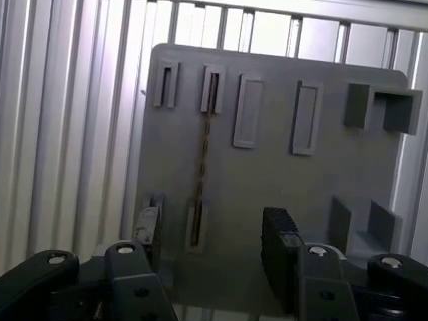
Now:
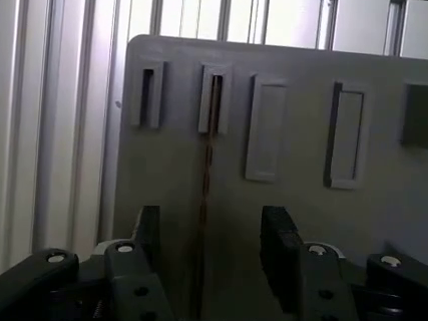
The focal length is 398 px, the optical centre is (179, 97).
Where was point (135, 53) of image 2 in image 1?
[158, 56]
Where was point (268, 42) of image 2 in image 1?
[251, 51]
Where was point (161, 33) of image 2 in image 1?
[176, 42]
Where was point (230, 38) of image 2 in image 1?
[225, 47]
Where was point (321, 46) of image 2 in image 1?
[289, 55]
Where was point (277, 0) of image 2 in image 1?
[259, 21]
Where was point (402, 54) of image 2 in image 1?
[347, 62]
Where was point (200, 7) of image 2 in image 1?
[205, 25]
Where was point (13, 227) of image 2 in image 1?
[65, 179]
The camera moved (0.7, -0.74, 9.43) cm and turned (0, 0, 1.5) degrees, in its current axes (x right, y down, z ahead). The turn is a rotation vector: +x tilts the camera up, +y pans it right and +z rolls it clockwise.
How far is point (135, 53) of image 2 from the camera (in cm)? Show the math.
Match in image 1: (158, 56)
Lens distortion: small
With the camera's turn undone = (158, 56) rotated by (0, 0, -1.5) degrees = (157, 57)
Disparity in x = 157 - 135 = 22 px
Pixels from centre = 157 - 179 = -22 px
Depth = (focal length * move right - pixels from centre * move ahead) / disparity = (398 * 0.7 - (-22) * 9.43) / 22 = (278.6 - (-207.46)) / 22 = 486.06 / 22 = 22.1 cm
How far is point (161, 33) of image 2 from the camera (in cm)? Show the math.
Match in image 1: (176, 42)
Lens distortion: small
With the camera's turn undone = (176, 42) rotated by (0, 0, -1.5) degrees = (175, 42)
Disparity in x = 175 - 161 = 14 px
Pixels from centre = 175 - 179 = -4 px
Depth = (focal length * move right - pixels from centre * move ahead) / disparity = (398 * 0.7 - (-4) * 9.43) / 14 = (278.6 - (-37.72)) / 14 = 316.32 / 14 = 22.6 cm
